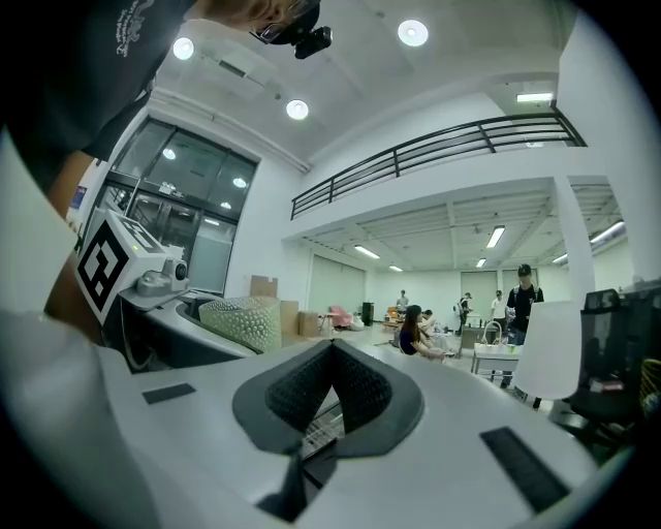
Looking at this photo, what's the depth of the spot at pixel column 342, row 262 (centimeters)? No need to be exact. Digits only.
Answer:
587
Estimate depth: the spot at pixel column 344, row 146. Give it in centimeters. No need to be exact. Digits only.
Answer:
352
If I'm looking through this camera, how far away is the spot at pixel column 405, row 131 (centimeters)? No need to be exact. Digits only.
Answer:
234
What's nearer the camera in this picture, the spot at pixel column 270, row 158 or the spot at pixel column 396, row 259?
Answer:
spot at pixel column 270, row 158
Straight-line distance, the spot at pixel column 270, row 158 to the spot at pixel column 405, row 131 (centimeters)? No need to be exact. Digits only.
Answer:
362
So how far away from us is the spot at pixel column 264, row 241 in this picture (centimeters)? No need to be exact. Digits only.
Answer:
378
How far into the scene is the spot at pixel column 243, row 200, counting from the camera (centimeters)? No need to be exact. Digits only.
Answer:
367
